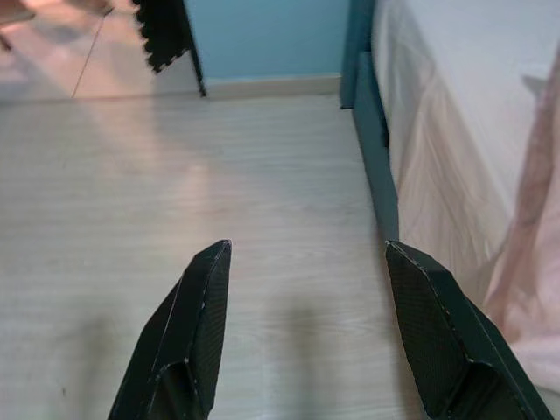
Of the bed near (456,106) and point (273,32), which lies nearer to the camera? bed near (456,106)
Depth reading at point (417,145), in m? 0.522
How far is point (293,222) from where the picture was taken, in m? 0.900
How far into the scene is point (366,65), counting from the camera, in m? 0.839
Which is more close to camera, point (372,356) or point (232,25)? point (372,356)
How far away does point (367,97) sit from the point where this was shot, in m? 0.839
